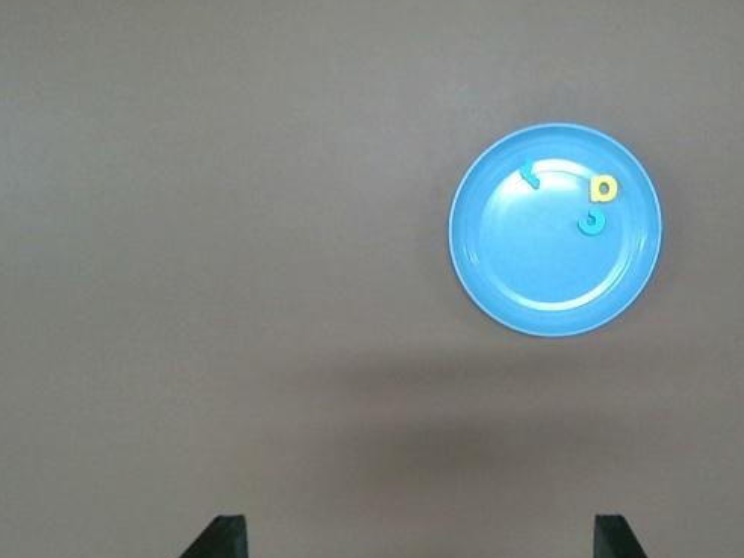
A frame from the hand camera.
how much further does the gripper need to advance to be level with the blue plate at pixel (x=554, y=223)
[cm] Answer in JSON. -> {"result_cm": 40.8}
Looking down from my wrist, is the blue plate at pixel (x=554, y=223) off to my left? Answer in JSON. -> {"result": false}
